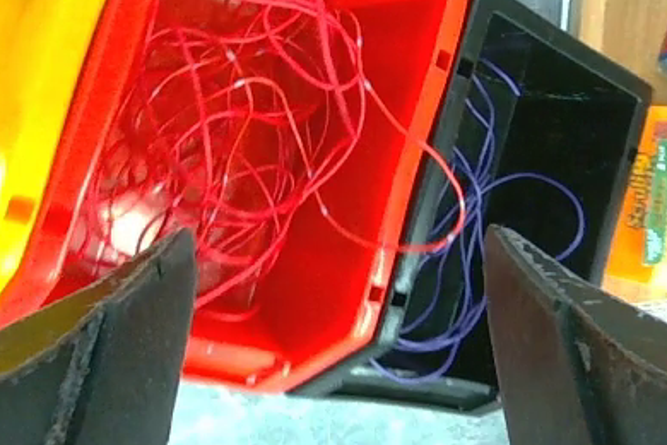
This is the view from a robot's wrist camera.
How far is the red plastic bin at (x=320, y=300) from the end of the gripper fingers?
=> Estimated at 11.1 centimetres.
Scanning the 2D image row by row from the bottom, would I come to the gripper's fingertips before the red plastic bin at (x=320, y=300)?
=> No.
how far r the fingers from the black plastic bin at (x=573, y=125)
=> The fingertips are 22.0 centimetres from the black plastic bin at (x=573, y=125).
